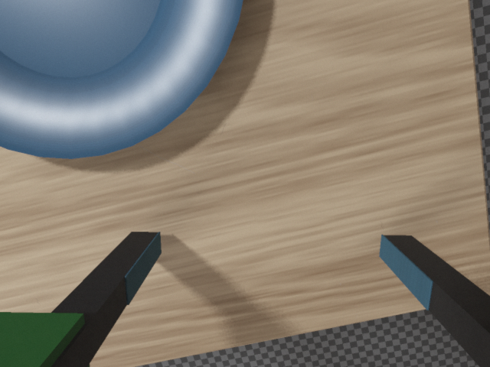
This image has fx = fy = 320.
- Tell me how the hand must move, in its own frame, to be at point (206, 336).
(a) left by 3 cm, up by 6 cm, forward by 1 cm
(b) right by 3 cm, up by 6 cm, forward by 1 cm
(c) left by 3 cm, down by 6 cm, forward by 1 cm
(d) right by 3 cm, down by 6 cm, forward by 1 cm
- c
- Left of the end effector or right of it, where's point (349, 217)?
(a) right
(b) left
- a
- Is point (95, 237) inside 21 cm of the manipulator's finger tips?
(a) Yes
(b) No
- a
